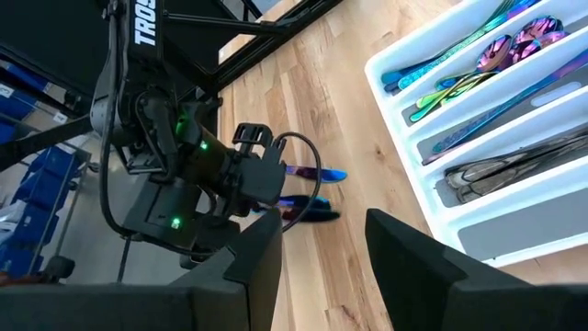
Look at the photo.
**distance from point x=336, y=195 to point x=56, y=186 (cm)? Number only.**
355.4

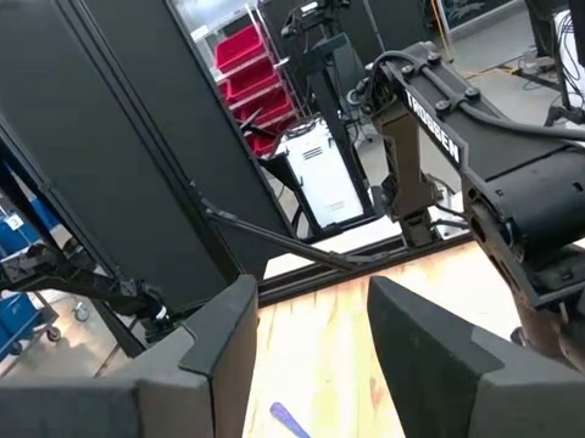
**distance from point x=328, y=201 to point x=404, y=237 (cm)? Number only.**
152.9

